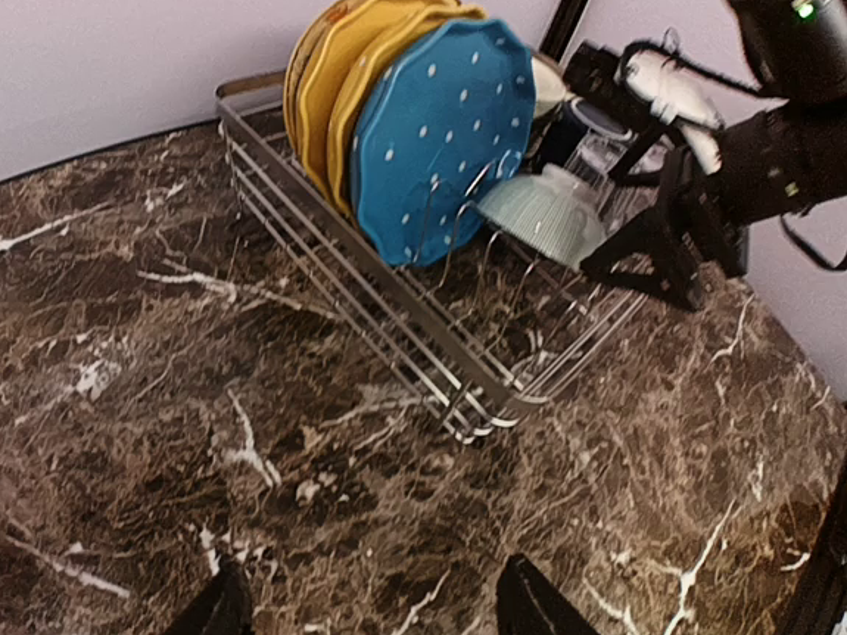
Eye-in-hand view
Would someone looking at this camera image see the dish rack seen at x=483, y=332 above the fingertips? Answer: yes
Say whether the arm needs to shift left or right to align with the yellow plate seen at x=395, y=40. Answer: right
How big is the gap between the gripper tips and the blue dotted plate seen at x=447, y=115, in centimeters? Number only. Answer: 32.3
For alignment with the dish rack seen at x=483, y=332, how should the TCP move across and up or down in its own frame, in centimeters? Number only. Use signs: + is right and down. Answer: +8.9, +8.4
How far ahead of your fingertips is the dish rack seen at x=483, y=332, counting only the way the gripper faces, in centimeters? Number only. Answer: 29.1
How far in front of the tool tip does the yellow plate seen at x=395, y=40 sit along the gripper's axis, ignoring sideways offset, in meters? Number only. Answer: 0.255
